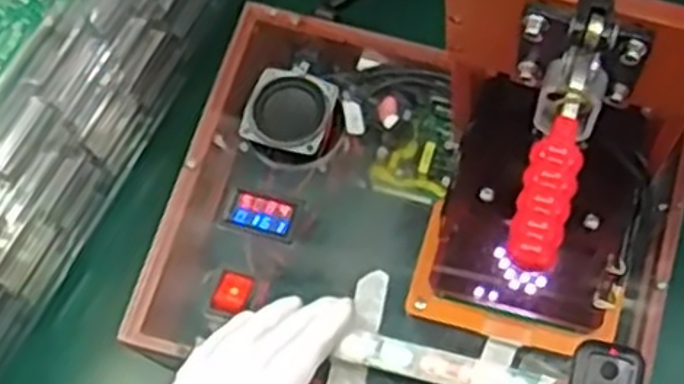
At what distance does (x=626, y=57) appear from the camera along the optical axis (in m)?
0.392

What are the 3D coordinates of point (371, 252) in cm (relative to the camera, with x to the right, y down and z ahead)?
(2.0, 4.0, 61.9)

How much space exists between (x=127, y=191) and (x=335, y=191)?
16.9 centimetres

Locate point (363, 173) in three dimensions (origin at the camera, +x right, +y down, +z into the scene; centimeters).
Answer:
(1.5, -1.2, 62.5)

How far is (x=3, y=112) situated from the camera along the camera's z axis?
0.556 m

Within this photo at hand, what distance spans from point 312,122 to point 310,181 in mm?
38

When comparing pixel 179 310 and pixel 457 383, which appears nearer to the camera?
pixel 457 383

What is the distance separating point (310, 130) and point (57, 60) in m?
0.149

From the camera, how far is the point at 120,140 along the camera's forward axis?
66.6 centimetres

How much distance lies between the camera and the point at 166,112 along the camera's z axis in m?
0.702

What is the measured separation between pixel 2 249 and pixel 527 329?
31.5cm

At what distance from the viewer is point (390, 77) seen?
62.2 centimetres

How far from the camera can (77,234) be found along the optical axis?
67.5cm

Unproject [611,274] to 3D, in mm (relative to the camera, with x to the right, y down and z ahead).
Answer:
(153, 47, 521)

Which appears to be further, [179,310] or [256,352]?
[179,310]

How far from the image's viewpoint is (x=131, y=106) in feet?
2.164

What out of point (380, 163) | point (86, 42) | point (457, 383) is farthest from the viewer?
point (380, 163)

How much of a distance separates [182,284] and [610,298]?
27.4 cm

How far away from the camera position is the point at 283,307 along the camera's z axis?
1.821 feet

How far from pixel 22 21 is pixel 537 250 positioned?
36.5 centimetres

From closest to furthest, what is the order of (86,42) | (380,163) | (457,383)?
(457,383) < (86,42) < (380,163)

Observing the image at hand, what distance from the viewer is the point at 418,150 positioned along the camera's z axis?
2.104 feet
